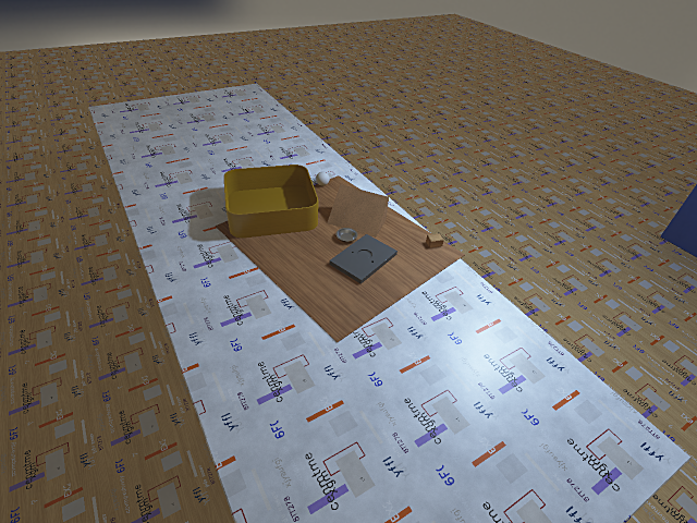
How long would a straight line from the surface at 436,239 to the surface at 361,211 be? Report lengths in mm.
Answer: 199
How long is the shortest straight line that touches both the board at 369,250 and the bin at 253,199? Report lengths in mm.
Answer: 117
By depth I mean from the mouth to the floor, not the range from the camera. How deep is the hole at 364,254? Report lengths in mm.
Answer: 3
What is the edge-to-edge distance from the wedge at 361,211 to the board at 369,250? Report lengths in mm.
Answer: 11
